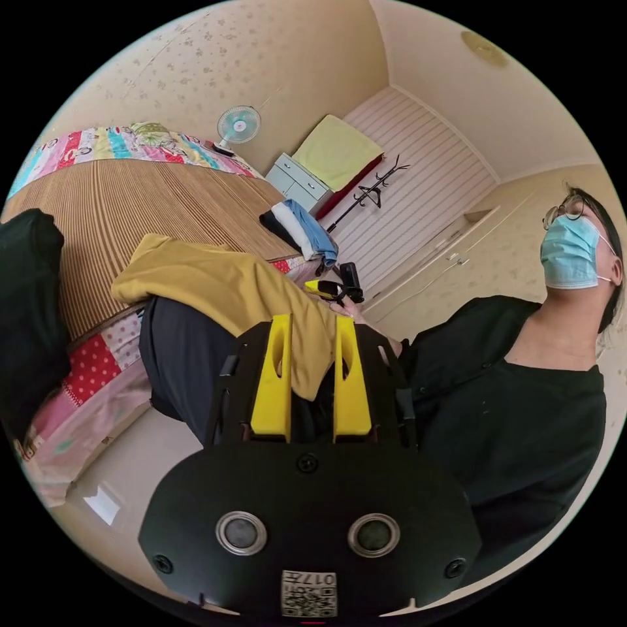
**When you look at this photo, can you tell me which of the two, pixel column 177, row 423 or pixel column 386, row 164, is positioned farther away from the camera that took it? Answer in JSON.**
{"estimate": "pixel column 386, row 164"}

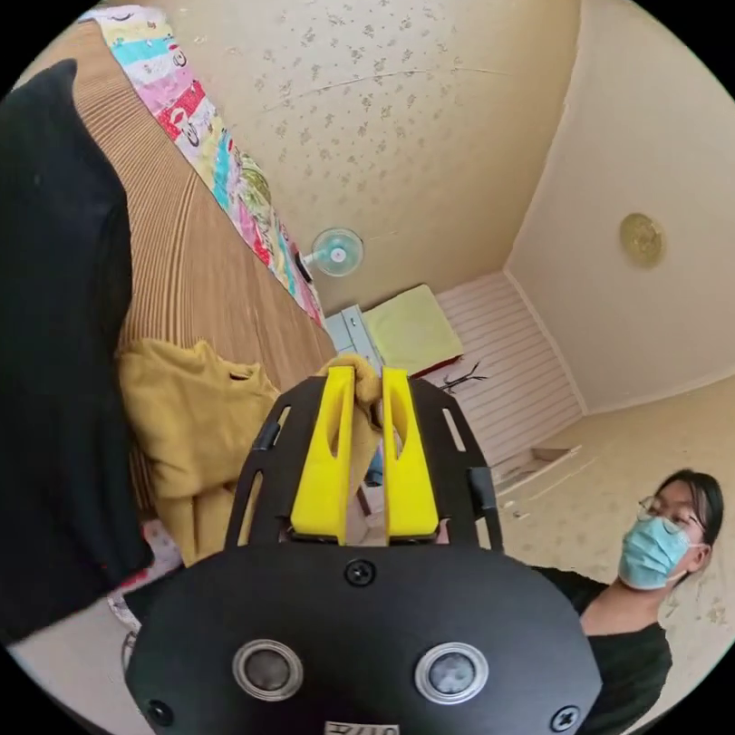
**When you look at this photo, can you tell me which of the two, the fan at column 336, row 252 or the ribbed brown mat at column 196, row 265, is positioned farther away from the camera that took it? Answer in JSON.**
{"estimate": "fan"}

